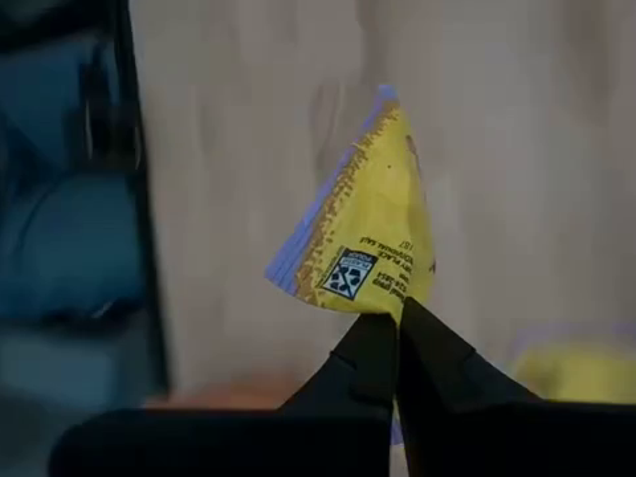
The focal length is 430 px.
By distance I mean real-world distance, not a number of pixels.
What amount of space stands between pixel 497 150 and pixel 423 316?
0.204 meters

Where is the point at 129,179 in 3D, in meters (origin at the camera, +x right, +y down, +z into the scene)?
(-0.155, -0.048, 0.362)

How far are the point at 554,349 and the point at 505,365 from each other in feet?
0.098

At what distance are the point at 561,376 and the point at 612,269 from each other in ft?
0.225

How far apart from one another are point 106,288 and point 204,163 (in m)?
0.389

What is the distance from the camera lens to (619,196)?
0.234m

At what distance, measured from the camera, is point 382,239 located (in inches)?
4.02

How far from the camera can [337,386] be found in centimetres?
6.3

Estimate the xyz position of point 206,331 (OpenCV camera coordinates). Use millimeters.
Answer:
(-88, 74, 345)

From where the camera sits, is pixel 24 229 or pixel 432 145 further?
pixel 24 229

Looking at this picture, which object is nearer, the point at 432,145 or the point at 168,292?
the point at 432,145

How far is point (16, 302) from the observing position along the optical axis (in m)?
0.679

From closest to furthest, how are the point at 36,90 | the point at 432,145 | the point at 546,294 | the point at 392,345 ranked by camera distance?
1. the point at 392,345
2. the point at 546,294
3. the point at 432,145
4. the point at 36,90

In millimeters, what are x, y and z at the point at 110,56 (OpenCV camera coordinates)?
(-173, -152, 368)

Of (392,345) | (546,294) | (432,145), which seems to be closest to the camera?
(392,345)

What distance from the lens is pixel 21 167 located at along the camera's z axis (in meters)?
0.674

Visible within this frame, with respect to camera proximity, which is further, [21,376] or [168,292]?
[21,376]

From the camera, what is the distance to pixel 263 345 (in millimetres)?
325

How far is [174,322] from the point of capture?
1.170ft

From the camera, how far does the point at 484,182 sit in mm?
263

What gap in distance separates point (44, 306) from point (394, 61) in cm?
64.6

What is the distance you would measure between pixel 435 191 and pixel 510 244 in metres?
0.057

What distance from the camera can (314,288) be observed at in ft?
0.326
